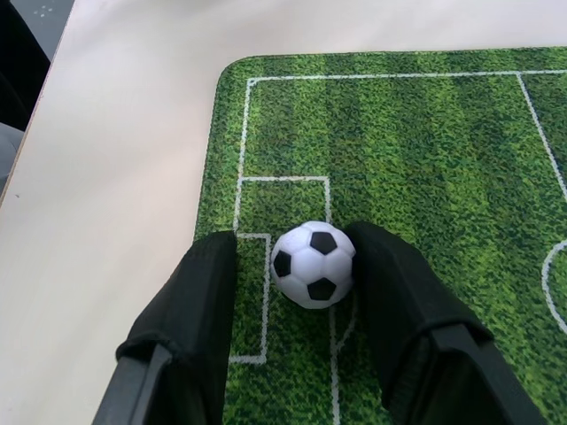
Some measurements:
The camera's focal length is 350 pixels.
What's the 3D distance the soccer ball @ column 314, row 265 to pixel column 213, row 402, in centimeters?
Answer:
3.5 centimeters
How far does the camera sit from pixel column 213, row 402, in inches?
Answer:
2.5 inches
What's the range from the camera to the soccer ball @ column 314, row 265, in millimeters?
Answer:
82 millimeters
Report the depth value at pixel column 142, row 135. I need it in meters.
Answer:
0.135 meters
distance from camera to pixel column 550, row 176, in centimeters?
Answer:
11.5 centimeters
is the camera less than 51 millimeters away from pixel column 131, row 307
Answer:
no
